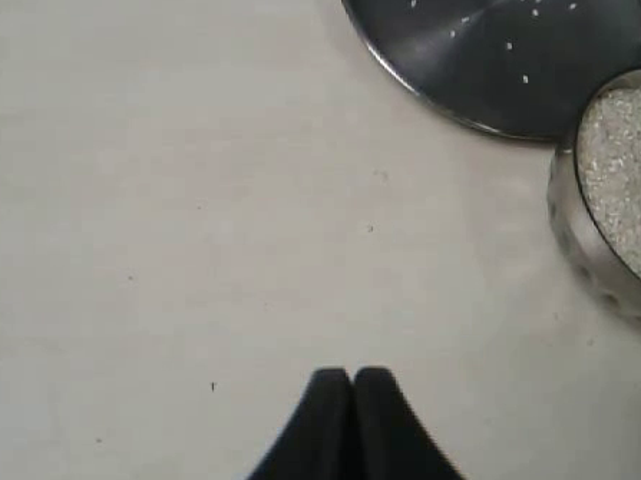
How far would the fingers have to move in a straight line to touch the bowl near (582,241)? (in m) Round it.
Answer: ~0.23 m
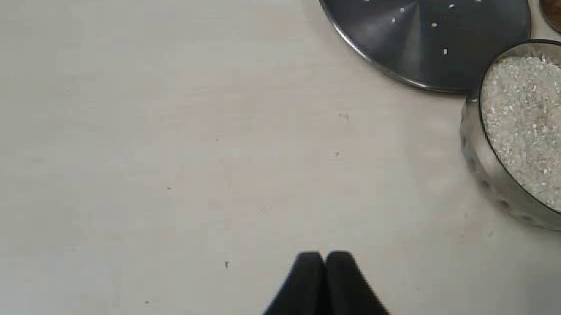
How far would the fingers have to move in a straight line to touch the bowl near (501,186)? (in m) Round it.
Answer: ~0.23 m
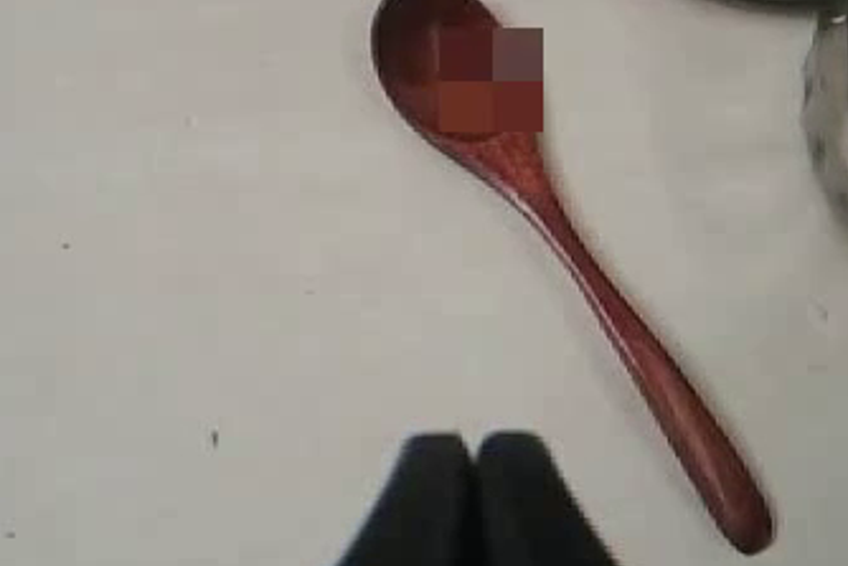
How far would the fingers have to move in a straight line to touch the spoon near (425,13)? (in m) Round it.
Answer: ~0.25 m
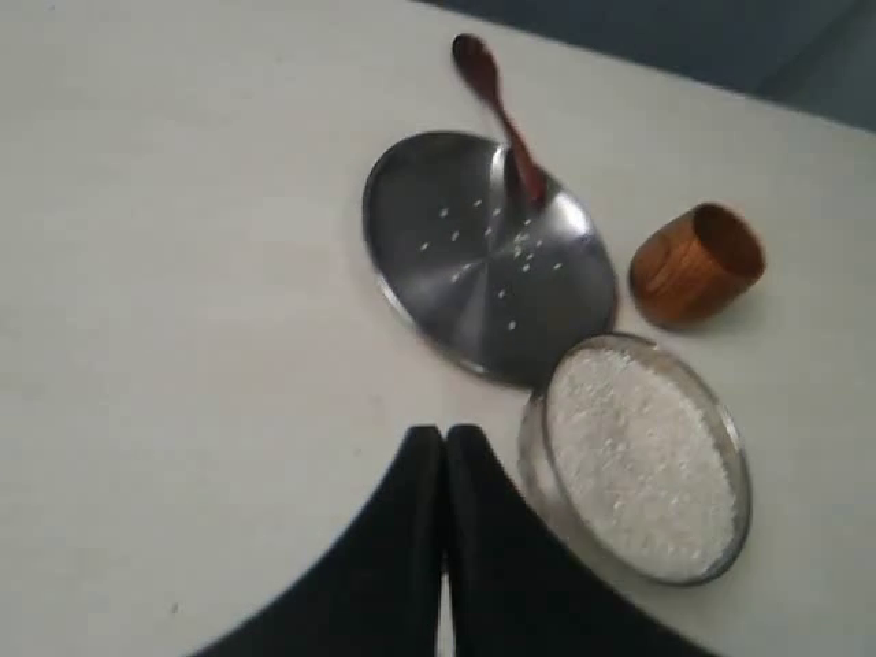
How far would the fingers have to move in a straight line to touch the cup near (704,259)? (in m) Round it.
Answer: ~0.39 m
